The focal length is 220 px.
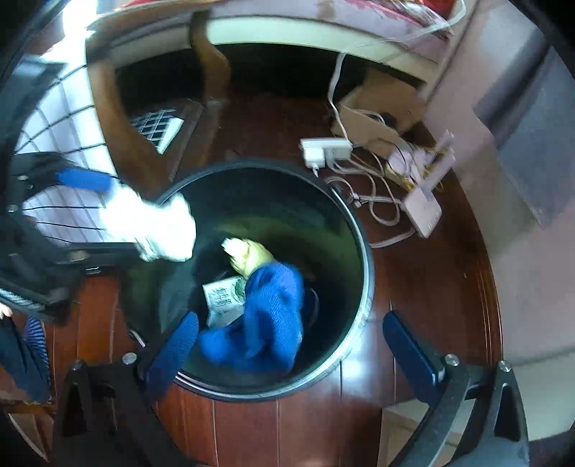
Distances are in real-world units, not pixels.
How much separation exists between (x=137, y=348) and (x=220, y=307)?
222 mm

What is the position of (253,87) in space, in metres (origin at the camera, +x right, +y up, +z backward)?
(-0.147, 0.650, -0.714)

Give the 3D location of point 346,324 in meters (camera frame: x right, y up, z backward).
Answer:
(0.048, -0.066, -0.175)

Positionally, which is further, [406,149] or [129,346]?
[406,149]

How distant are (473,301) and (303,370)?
0.60 m

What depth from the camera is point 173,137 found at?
465 millimetres

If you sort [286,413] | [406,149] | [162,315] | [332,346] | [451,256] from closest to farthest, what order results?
[332,346] < [162,315] < [286,413] < [451,256] < [406,149]

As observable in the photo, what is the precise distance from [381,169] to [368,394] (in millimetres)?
592

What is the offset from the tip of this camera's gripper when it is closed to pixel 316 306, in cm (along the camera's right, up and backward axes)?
(3.6, -4.6, -17.0)

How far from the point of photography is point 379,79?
594 millimetres

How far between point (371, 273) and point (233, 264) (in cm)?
24.1

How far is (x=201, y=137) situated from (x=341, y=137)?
417 mm

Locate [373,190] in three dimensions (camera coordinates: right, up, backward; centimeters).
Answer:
(22.8, 15.4, -55.6)

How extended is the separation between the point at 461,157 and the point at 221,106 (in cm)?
77.8

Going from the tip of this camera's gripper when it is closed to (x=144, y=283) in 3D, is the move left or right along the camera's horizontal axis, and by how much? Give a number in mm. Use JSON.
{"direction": "left", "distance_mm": 156}

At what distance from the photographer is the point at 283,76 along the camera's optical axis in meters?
0.66

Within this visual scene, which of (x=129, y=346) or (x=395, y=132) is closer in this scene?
(x=129, y=346)

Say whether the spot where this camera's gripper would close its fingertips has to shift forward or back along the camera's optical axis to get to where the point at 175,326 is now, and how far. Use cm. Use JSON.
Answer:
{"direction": "back", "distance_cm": 4.2}

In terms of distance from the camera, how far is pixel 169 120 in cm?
49.3

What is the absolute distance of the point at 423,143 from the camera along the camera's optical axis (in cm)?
67.9

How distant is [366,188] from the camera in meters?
0.56

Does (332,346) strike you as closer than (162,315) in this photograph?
Yes

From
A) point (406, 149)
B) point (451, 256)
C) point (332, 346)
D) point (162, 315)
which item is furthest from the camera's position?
point (406, 149)

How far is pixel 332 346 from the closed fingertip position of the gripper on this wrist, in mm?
67

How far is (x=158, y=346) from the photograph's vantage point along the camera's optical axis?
0.07 metres

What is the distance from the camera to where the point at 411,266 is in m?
0.48

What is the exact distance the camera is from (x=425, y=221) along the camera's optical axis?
50.8 centimetres
